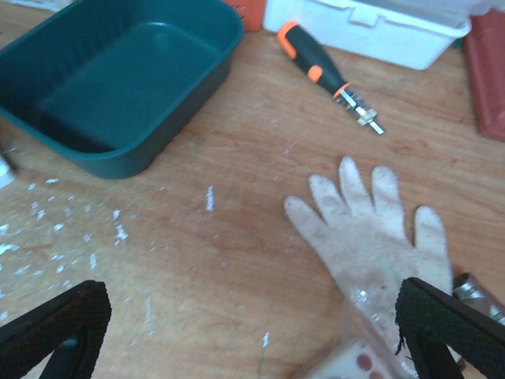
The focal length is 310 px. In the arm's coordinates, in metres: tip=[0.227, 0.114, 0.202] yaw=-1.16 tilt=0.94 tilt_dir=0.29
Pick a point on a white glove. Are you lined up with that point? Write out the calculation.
White glove: pixel (358, 238)
Where the gripper would land if it went straight down: (221, 323)
Error right in the image ≈ 0.133 m
Error up in the image ≈ 0.078 m
Image right, in the arm's axes = (cos(yaw), sin(yaw)) = (cos(-1.16), sin(-1.16)) = (0.399, -0.917)
Image up, in the arm's axes = (-sin(yaw), cos(yaw)) = (0.917, 0.399)
Move = error right × image right + error up × image up = 0.133 × (0.399, -0.917) + 0.078 × (0.917, 0.399) = (0.125, -0.091) m
Goal = tip + move = (0.227, 0.114) + (0.125, -0.091) = (0.352, 0.023) m
Length of the move = √(0.125² + (-0.091)²) = 0.155 m
Lined up (within 0.02 m)? 0.155 ≥ 0.02, so no
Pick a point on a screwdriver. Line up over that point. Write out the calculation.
Screwdriver: pixel (305, 51)
Where the gripper would land if it went straight down: (221, 323)
Error right in the image ≈ 0.088 m
Error up in the image ≈ 0.308 m
Image right, in the arm's axes = (cos(yaw), sin(yaw)) = (cos(-1.16), sin(-1.16)) = (0.399, -0.917)
Image up, in the arm's axes = (-sin(yaw), cos(yaw)) = (0.917, 0.399)
Move = error right × image right + error up × image up = 0.088 × (0.399, -0.917) + 0.308 × (0.917, 0.399) = (0.318, 0.042) m
Goal = tip + move = (0.227, 0.114) + (0.318, 0.042) = (0.545, 0.156) m
Length of the move = √(0.318² + 0.042²) = 0.321 m
Lined up already (within 0.02 m)? 0.321 ≥ 0.02, so no
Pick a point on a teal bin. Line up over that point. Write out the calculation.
Teal bin: pixel (107, 79)
Where the gripper would land if it went straight down: (221, 323)
Error right in the image ≈ -0.144 m
Error up in the image ≈ 0.258 m
Image right, in the arm's axes = (cos(yaw), sin(yaw)) = (cos(-1.16), sin(-1.16)) = (0.399, -0.917)
Image up, in the arm's axes = (-sin(yaw), cos(yaw)) = (0.917, 0.399)
Move = error right × image right + error up × image up = -0.144 × (0.399, -0.917) + 0.258 × (0.917, 0.399) = (0.179, 0.235) m
Goal = tip + move = (0.227, 0.114) + (0.179, 0.235) = (0.406, 0.349) m
Length of the move = √(0.179² + 0.235²) = 0.295 m
Lined up already (within 0.02 m)? 0.295 ≥ 0.02, so no
